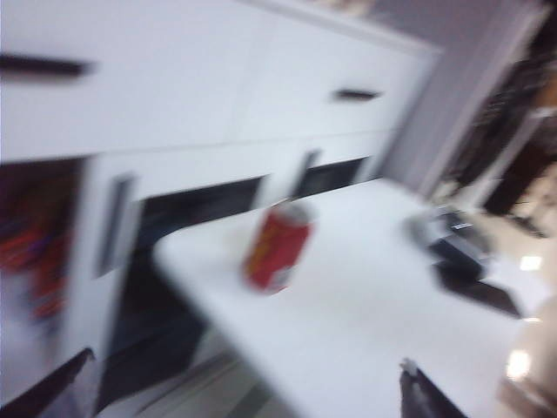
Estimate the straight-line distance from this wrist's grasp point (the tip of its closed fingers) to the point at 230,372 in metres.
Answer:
0.827

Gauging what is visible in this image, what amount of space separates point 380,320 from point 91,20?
486 millimetres

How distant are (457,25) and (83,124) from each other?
2.686ft

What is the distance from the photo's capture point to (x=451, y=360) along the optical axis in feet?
1.745

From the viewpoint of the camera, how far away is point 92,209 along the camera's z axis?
474mm

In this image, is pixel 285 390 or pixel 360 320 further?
pixel 360 320

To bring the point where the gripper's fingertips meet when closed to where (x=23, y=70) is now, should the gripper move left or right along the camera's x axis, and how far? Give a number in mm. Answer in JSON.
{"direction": "left", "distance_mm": 206}

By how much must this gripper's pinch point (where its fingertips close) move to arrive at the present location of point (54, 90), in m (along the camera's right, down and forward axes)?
(-0.203, -0.148, 0.269)

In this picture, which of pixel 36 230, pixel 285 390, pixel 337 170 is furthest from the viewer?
pixel 337 170

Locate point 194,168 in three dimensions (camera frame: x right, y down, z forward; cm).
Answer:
(-13.0, -5.9, 56.1)

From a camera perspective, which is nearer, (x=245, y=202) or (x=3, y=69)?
(x=3, y=69)

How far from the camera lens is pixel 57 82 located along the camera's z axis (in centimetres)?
36.1

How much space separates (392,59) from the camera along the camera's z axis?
30.63 inches

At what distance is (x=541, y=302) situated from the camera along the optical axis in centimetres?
75.0

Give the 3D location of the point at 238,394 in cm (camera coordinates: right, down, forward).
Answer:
(-9.8, 37.8, 81.5)

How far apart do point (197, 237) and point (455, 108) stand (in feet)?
2.282

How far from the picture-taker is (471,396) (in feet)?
1.594

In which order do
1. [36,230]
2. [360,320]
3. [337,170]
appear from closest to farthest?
[360,320] < [36,230] < [337,170]

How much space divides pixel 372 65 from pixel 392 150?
34.2 centimetres

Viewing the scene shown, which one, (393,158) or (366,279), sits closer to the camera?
(366,279)

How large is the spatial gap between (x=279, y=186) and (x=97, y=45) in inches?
17.20

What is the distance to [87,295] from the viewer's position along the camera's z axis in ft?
1.803

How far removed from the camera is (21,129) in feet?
1.185

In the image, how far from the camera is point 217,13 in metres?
0.438

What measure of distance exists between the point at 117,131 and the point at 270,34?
229 millimetres

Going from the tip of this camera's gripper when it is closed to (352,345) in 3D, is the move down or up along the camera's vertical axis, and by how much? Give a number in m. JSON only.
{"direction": "down", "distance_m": 0.129}

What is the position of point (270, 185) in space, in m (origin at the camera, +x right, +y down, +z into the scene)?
(-0.029, -0.047, 0.733)
